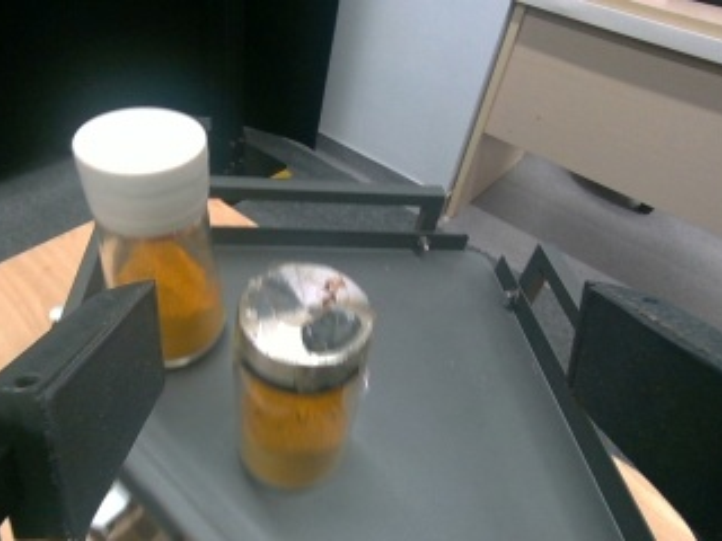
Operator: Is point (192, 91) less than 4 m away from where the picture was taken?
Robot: yes
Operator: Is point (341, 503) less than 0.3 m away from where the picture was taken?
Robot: yes
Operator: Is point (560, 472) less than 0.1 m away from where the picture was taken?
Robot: no
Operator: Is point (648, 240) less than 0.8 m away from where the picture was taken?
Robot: no
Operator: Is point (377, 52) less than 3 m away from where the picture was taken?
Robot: yes
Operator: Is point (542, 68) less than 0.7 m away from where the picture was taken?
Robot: no
